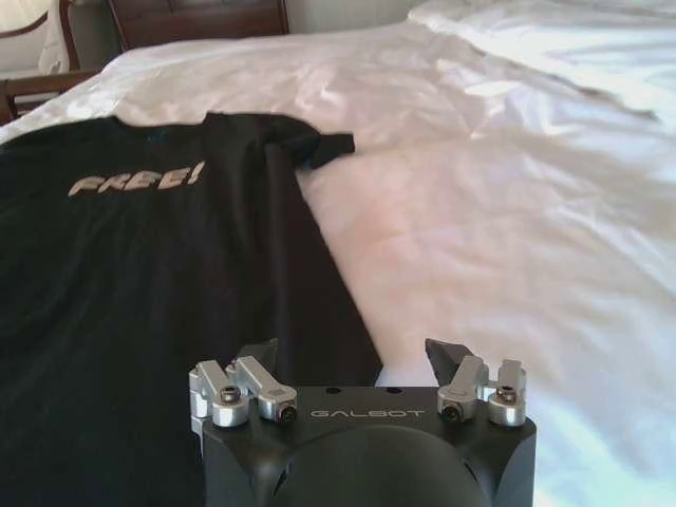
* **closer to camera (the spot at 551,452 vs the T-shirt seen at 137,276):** The spot at 551,452.
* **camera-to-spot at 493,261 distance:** 33.0 cm.
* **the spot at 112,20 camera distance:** 291.3 cm.
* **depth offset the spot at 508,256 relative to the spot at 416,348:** 5.7 cm.
